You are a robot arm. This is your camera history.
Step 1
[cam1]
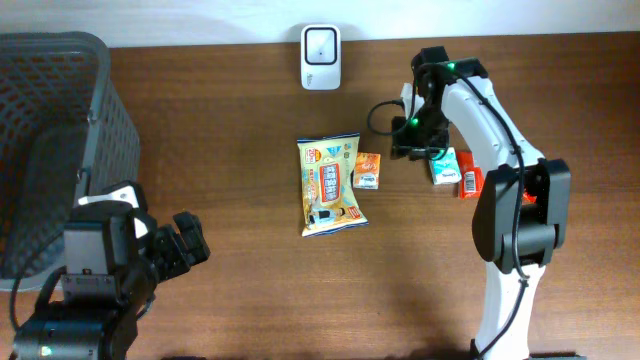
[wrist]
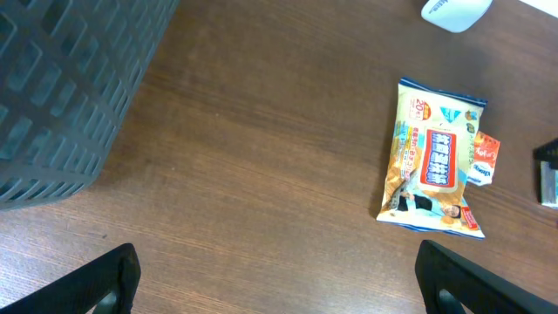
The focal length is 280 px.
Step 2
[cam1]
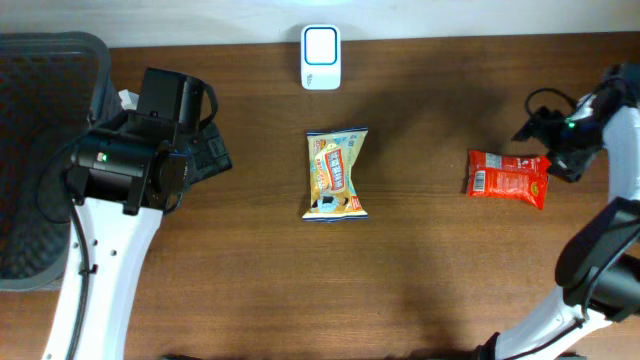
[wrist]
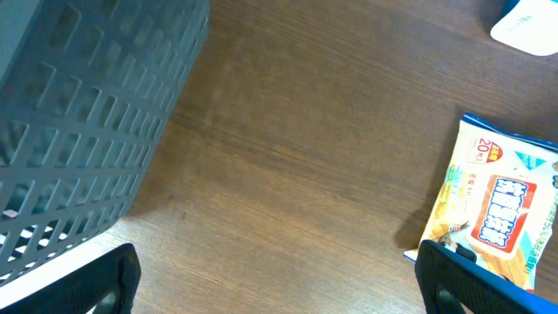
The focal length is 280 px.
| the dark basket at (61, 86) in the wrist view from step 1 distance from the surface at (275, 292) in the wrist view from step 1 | 31 cm |
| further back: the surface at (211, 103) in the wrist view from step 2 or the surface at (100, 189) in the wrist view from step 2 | the surface at (211, 103) in the wrist view from step 2 |
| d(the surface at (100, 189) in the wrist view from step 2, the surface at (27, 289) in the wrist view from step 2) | 25 cm |
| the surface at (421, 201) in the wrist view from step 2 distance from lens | 38 cm |
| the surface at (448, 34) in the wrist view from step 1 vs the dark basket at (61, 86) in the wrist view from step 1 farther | the surface at (448, 34) in the wrist view from step 1 |
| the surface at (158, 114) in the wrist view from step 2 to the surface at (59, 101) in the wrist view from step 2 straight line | 17 cm |
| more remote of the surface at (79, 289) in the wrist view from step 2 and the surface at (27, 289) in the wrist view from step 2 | the surface at (27, 289) in the wrist view from step 2 |
